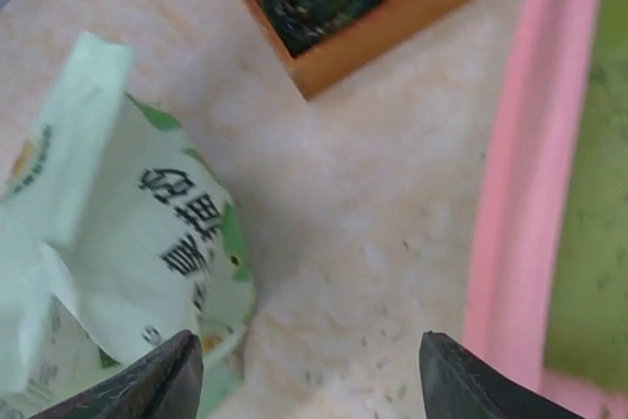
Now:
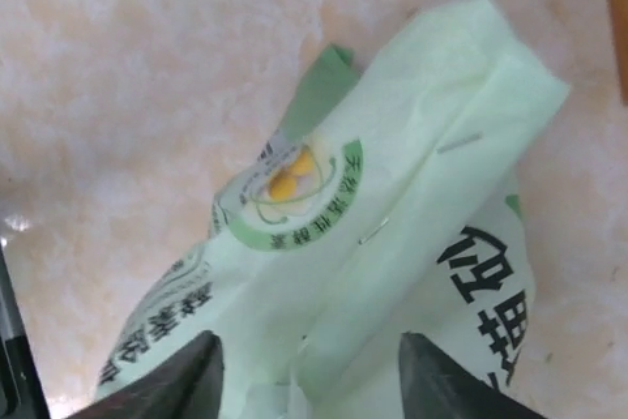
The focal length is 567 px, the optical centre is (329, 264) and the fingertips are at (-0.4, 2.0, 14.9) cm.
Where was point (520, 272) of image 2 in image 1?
[201, 185]
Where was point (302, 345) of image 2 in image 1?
[49, 224]
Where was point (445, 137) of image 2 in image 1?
[81, 97]
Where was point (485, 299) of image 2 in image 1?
[177, 200]
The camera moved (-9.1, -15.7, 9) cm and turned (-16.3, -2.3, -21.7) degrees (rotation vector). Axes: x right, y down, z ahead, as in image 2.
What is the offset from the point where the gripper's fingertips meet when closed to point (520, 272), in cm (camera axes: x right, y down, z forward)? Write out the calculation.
Match in image 1: (201, 185)
Lens distortion: small
With the camera's turn undone = (201, 185) rotated by (16.3, 2.3, 21.7) degrees = (287, -29)
Shift in y = -29 − 272 = -301 px
Pixels from centre = -29 − 264 = -293 px
Depth = (focal length × move down − pixels from centre × move ahead) / shift = (567 × (-15.7) − (-293) × 9) / (-301) = (-8901.9 − (-2637)) / (-301) = -6264.9 / (-301) = 20.8 cm
Right of the camera = (x − centre x) × depth / focal length = (520 − 329) × 20.8 / 567 = 7.0 cm
Down from the camera = (y − centre y) × depth / focal length = (272 − 264) × 20.8 / 567 = 0.3 cm
Offset = (right, down, depth) − fingertips = (7.0, 0.3, 20.8) − (-0.4, 2.0, 14.9) = (7.4, -1.7, 5.9) cm
Is that point where the fingertips would close? no
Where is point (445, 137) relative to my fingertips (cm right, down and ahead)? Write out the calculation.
Match in image 1: (81, 97)
Lens distortion: small
With the camera's turn undone = (81, 97) rotated by (16.3, 2.3, 21.7) degrees = (193, -186)
Shift in y = -186 − 137 = -323 px
Pixels from centre = -186 − 264 = -450 px
Depth = (focal length × move down − pixels from centre × move ahead) / shift = (567 × (-15.7) − (-450) × 9) / (-323) = (-8901.9 − (-4050)) / (-323) = -4851.9 / (-323) = 15.0 cm
Right of the camera = (x − centre x) × depth / focal length = (445 − 329) × 15.0 / 567 = 3.1 cm
Down from the camera = (y − centre y) × depth / focal length = (137 − 264) × 15.0 / 567 = -3.4 cm
Offset = (right, down, depth) − fingertips = (3.1, -3.4, 15.0) − (-0.4, 2.0, 14.9) = (3.5, -5.4, 0.1) cm
Is that point where the fingertips would close? no
